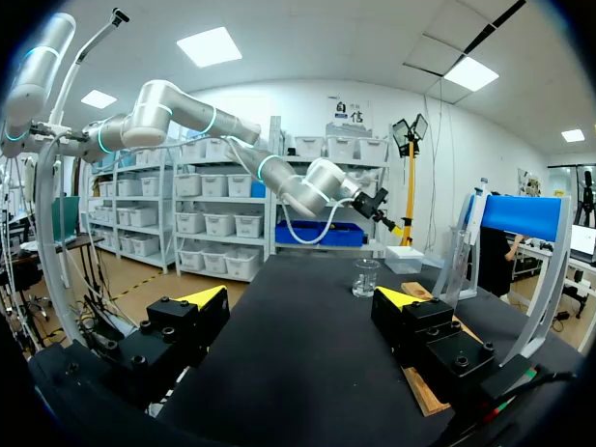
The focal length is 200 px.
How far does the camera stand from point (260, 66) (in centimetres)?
196.5

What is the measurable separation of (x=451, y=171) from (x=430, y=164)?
0.413m

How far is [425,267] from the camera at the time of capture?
63.2 centimetres

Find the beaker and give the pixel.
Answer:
(365, 278)

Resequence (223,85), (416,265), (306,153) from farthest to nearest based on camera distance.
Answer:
(223,85), (306,153), (416,265)

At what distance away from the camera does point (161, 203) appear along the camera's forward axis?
2.029m

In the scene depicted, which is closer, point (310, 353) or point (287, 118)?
point (310, 353)

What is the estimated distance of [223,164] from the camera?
7.356 ft

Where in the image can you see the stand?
(515, 219)

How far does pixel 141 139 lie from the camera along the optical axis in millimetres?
377

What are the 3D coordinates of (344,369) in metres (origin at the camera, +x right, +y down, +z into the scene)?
(0.065, 0.210, 0.232)

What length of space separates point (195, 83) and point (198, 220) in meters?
2.068

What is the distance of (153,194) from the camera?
2037mm

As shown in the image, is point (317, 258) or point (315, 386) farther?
point (317, 258)

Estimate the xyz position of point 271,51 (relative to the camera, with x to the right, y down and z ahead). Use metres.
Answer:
(-0.306, -1.930, 1.677)

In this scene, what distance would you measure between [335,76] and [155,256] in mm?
3457

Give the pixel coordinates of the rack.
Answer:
(425, 390)

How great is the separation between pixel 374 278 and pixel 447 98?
3.233 meters

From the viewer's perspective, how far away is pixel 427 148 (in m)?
2.207

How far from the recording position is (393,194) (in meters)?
2.323
